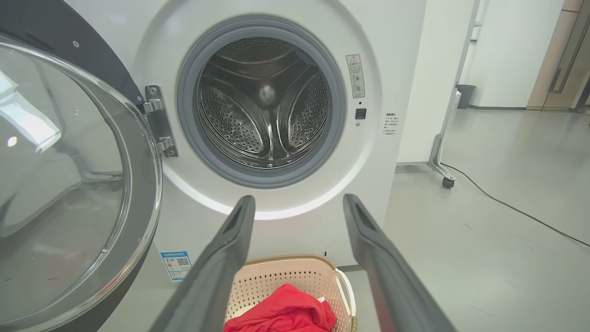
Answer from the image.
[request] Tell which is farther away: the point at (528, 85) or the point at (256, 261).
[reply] The point at (528, 85) is the farther one.
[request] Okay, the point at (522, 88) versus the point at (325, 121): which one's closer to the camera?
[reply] The point at (325, 121), I think.
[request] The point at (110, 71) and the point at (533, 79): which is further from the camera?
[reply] The point at (533, 79) is deeper.
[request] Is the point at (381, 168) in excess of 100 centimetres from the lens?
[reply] no
